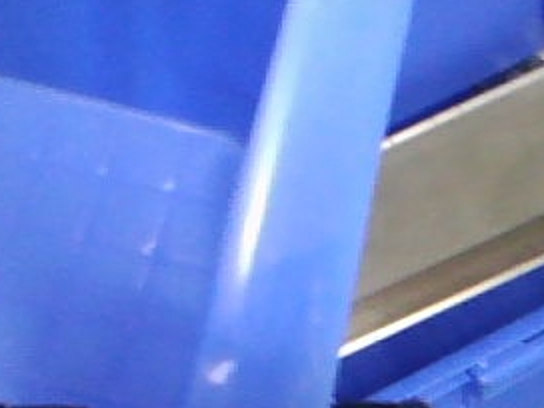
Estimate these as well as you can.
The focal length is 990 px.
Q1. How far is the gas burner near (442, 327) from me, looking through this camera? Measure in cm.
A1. not in the image

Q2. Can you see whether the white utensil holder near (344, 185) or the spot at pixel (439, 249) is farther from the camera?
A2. not in this picture

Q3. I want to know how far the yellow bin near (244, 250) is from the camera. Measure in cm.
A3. can't see any yellow bin

